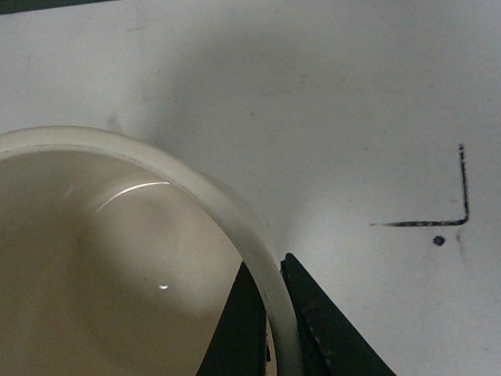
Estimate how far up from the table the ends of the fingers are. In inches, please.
4.3 in
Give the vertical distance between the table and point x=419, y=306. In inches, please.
0.0 in
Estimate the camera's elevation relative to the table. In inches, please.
8.3 in
